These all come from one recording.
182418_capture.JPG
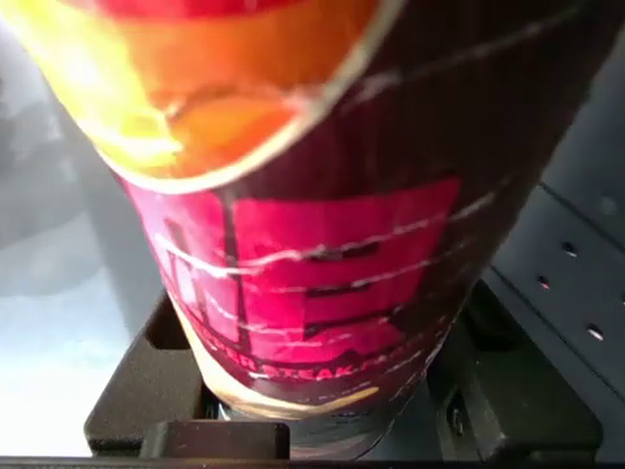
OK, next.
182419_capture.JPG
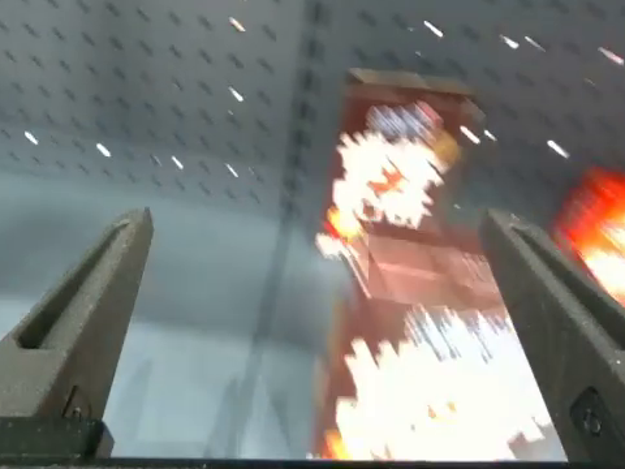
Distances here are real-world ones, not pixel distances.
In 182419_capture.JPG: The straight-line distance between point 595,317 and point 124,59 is 365 millimeters.
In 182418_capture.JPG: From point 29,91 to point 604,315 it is 367 millimeters.
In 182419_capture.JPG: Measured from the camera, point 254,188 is 395 millimeters away.
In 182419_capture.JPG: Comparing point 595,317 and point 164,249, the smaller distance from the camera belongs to point 595,317.
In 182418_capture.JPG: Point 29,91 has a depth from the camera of 297 millimeters.
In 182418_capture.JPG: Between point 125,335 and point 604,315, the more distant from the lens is point 125,335.
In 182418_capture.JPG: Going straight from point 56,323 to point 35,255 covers 46 millimeters.
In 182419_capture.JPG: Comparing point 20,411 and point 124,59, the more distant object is point 124,59.
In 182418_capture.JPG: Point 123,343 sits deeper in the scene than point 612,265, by 45 millimeters.
